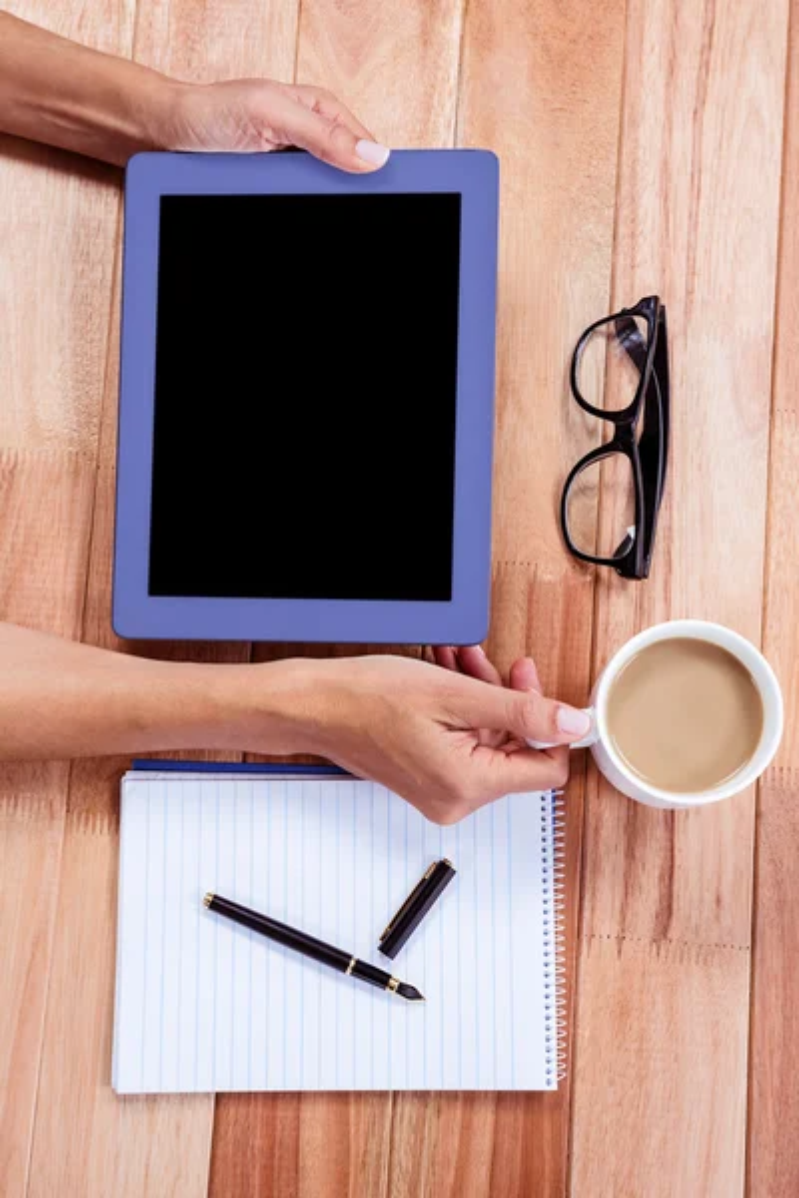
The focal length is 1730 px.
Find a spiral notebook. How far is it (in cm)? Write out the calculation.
Pixel: (344, 903)
Edges: (120, 919), (556, 959)
Apparent size = √((556 − 120)² + (959 − 919)²) = 438 px
True size ≈ 22.1 cm
Depth = focal length × true size ÷ apparent size = 1730 × 22.1 ÷ 438 = 87.3 cm
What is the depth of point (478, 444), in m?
0.83
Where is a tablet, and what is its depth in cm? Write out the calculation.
Pixel: (306, 398)
Edges: (294, 637), (318, 162)
Apparent size = √((318 − 294)² + (637 − 162)²) = 476 px
True size ≈ 22.9 cm
Depth = focal length × true size ÷ apparent size = 1730 × 22.9 ÷ 476 = 83.2 cm
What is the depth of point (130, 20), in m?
0.91
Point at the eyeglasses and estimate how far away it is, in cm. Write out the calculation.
Pixel: (634, 444)
Edges: (612, 566), (636, 304)
Apparent size = √((636 − 612)² + (566 − 304)²) = 263 px
True size ≈ 13.6 cm
Depth = focal length × true size ÷ apparent size = 1730 × 13.6 ÷ 263 = 89.5 cm
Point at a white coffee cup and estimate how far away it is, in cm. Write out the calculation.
Pixel: (620, 765)
Edges: (534, 747), (772, 671)
Apparent size = √((772 − 534)² + (747 − 671)²) = 250 px
True size ≈ 11.8 cm
Depth = focal length × true size ÷ apparent size = 1730 × 11.8 ÷ 250 = 81.7 cm
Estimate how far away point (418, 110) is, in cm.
90.3
